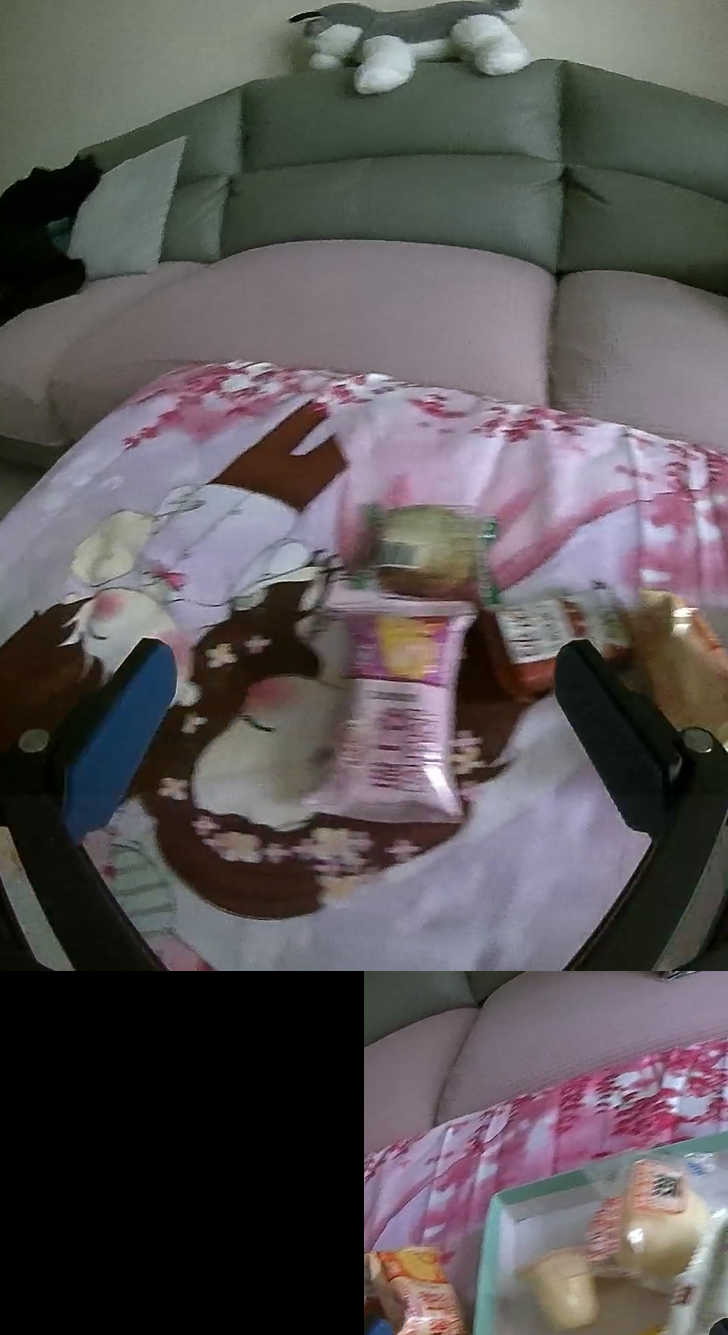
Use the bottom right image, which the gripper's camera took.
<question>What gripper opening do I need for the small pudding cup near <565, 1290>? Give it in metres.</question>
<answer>0.031</answer>
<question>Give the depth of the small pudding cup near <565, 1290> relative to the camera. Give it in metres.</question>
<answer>0.186</answer>
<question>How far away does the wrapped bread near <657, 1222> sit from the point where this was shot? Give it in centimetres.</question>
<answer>17.3</answer>
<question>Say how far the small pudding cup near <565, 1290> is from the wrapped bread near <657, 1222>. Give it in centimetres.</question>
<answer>5.6</answer>
